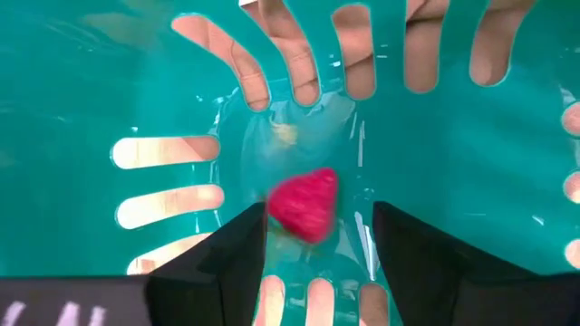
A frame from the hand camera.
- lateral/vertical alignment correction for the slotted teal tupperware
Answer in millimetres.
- Move 60 millimetres right and 16 millimetres up.
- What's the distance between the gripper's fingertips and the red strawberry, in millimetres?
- About 26 millimetres from the red strawberry.
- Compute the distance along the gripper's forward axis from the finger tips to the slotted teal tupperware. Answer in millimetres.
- About 24 millimetres.
